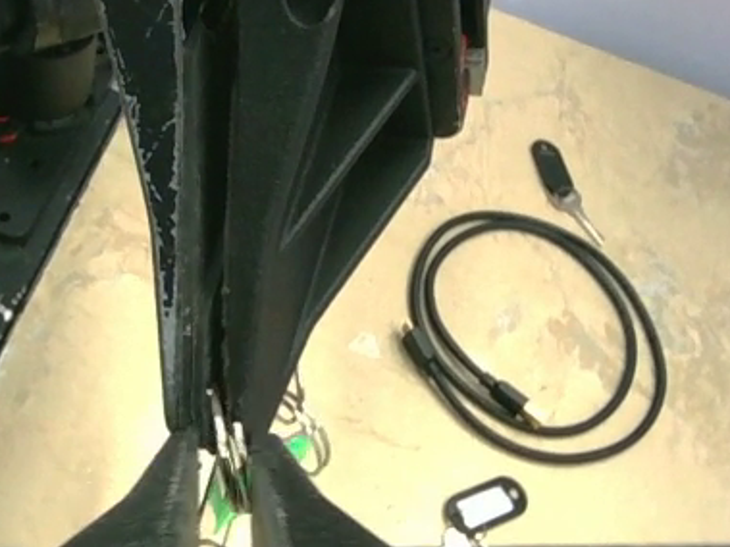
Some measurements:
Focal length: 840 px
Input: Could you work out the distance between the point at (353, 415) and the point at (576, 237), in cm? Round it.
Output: 21 centimetres
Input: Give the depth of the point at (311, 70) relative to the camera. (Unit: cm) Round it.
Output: 13 centimetres
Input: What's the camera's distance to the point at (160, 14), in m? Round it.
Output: 0.13 metres
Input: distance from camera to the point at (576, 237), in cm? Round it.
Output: 57 centimetres
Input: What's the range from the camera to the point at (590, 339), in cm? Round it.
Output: 53 centimetres
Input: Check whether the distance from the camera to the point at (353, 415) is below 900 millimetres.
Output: yes
